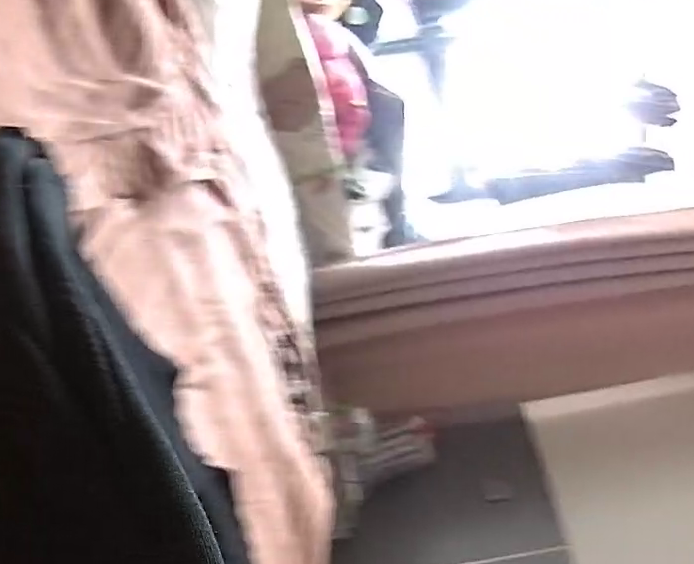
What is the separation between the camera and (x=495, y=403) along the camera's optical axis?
2317 mm

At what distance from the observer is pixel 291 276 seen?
120.9 centimetres

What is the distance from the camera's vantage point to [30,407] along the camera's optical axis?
0.392 feet

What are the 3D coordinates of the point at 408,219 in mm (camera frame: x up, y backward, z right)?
(227, -2182, 222)

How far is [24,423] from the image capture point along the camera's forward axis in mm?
119

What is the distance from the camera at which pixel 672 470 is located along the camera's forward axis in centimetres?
204.6

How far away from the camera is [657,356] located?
87.96 inches

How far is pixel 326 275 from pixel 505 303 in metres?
0.605

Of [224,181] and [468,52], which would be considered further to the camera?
[468,52]

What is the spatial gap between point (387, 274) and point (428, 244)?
16.4 centimetres

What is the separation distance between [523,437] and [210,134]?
1.905 metres

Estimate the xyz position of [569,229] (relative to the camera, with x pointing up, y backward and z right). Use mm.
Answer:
(203, -1886, 716)

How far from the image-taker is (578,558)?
1.826 meters

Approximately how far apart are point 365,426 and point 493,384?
0.647 meters

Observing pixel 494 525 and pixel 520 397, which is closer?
pixel 494 525

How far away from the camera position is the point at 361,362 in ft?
6.870

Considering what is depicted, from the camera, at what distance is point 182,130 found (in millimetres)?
596

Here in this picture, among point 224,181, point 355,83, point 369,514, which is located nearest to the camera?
point 224,181

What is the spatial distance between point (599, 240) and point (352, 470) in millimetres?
1143

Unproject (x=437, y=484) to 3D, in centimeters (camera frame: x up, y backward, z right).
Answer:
(-72.0, -215.0, 34.9)

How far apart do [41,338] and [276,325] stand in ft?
2.546

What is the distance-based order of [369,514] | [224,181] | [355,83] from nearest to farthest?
[224,181]
[355,83]
[369,514]

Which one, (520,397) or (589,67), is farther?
(520,397)
